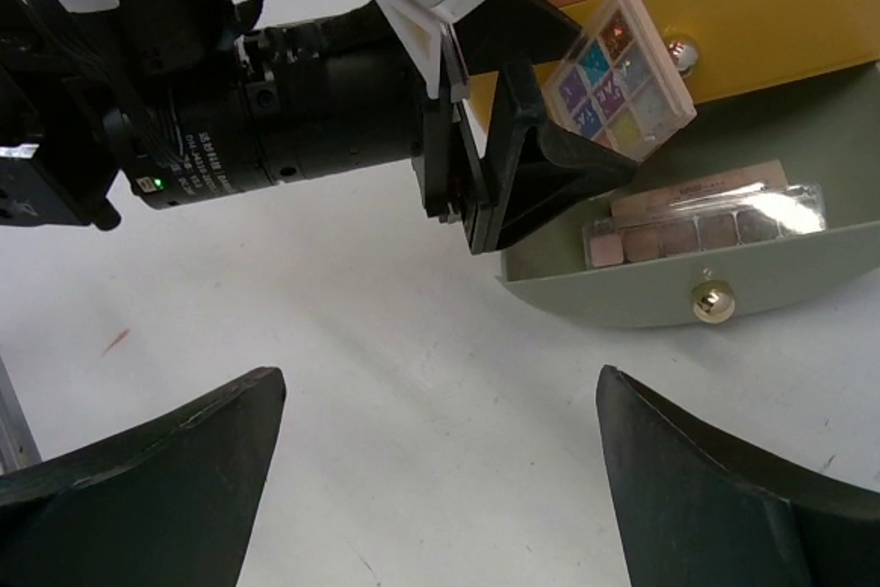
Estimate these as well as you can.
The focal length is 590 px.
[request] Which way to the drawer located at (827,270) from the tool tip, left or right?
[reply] Right.
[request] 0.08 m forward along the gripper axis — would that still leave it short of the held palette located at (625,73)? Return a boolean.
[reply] True
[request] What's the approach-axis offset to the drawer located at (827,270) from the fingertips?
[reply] 5.2 in.
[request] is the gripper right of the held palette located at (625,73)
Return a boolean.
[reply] False
